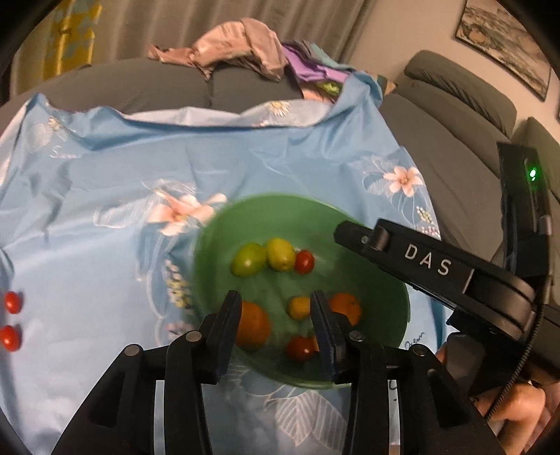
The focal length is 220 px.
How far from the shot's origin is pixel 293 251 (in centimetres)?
25.6

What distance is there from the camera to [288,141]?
468 mm

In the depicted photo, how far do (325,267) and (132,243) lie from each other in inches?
9.74

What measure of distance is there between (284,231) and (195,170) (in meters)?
0.20

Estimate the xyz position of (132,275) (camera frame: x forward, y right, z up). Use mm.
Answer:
(201, -164, -39)

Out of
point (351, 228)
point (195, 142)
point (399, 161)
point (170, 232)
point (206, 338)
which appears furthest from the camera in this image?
point (399, 161)

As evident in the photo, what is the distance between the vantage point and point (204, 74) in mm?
404

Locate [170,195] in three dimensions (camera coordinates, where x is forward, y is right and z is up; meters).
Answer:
(0.261, -0.146, 0.061)

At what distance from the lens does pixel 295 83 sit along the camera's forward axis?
52.5 cm

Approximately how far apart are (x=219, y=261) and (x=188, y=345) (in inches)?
5.95

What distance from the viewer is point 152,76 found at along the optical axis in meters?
0.33

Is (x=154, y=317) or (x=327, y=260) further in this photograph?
(x=327, y=260)

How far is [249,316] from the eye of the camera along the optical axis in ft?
0.57

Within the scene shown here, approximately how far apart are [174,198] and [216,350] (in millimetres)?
244

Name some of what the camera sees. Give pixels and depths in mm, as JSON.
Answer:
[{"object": "blue cloth", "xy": [105, 210], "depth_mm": 205}]

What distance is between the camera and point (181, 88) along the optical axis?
0.39 metres

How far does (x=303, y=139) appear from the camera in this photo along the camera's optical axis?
50.9cm

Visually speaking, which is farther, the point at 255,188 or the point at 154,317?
the point at 255,188
